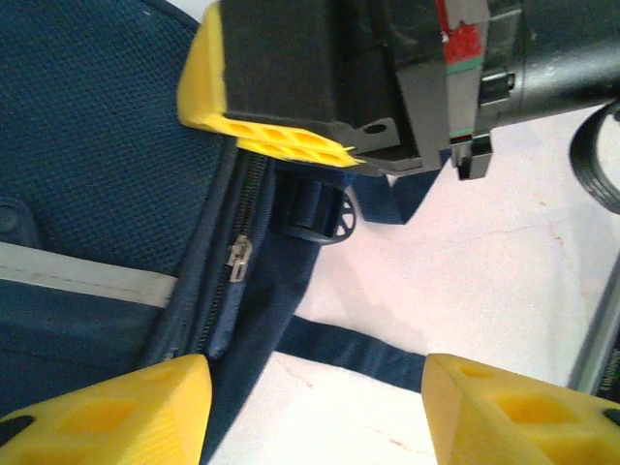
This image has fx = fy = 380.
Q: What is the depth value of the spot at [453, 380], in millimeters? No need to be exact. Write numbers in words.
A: seventy-five millimetres
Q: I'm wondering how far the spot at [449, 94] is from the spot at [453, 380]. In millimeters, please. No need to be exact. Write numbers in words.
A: fifty-six millimetres
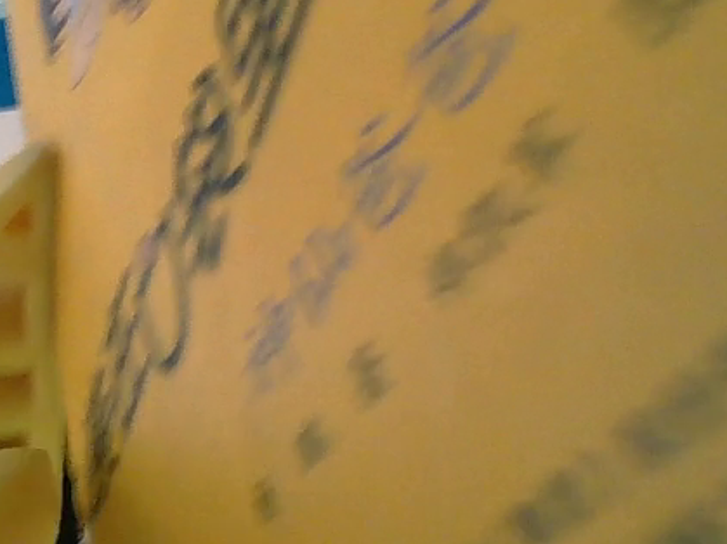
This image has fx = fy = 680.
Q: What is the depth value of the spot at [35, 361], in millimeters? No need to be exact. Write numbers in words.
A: one hundred nine millimetres
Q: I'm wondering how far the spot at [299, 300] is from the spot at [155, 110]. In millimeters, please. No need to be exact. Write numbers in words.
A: thirty-six millimetres
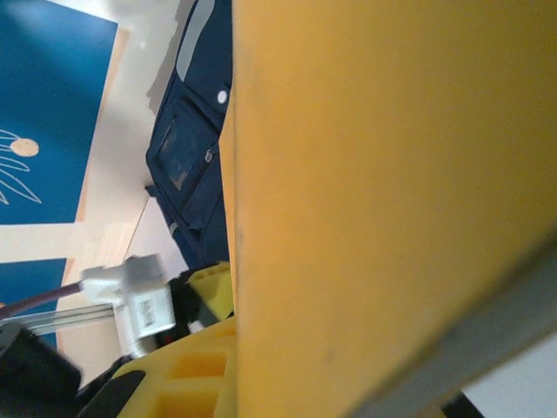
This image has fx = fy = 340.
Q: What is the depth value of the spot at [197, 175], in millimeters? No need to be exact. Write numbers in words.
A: four hundred thirteen millimetres
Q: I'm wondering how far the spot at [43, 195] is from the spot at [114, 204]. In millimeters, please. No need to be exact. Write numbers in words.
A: one hundred twenty-two millimetres
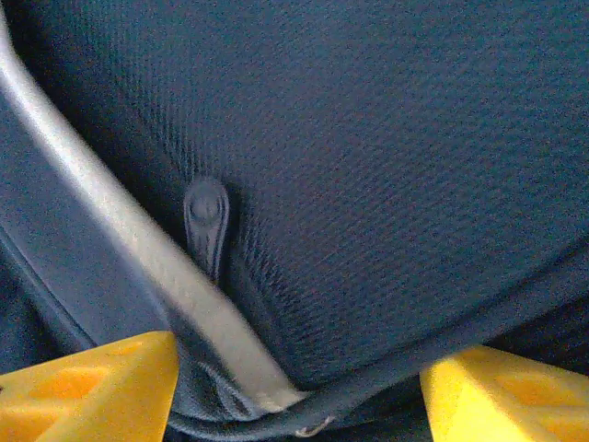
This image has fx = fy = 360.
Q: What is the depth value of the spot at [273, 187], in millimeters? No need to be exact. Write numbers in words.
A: eighty-three millimetres
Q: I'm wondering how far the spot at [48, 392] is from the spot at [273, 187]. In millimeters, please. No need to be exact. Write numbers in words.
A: sixty millimetres
